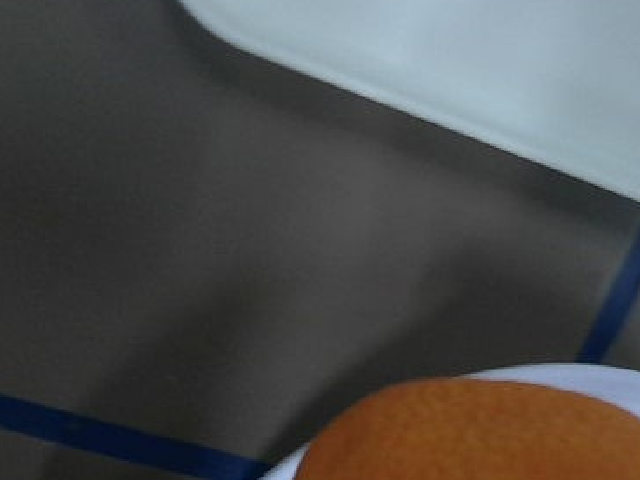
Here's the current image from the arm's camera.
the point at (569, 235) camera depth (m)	0.24
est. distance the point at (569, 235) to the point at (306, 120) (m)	0.09
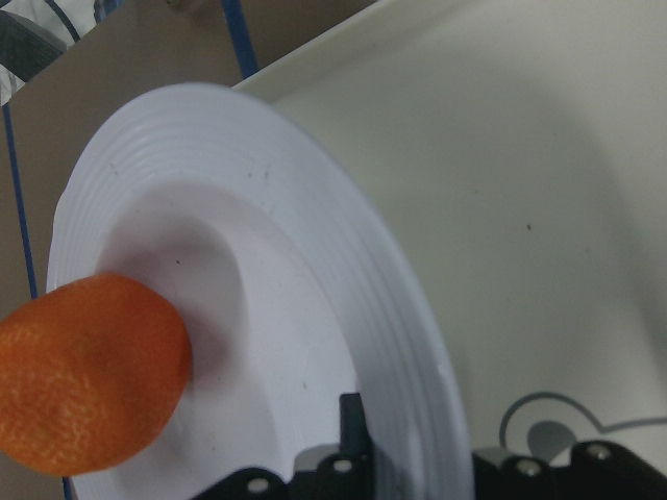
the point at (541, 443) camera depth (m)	0.17
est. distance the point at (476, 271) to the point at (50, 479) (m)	0.36
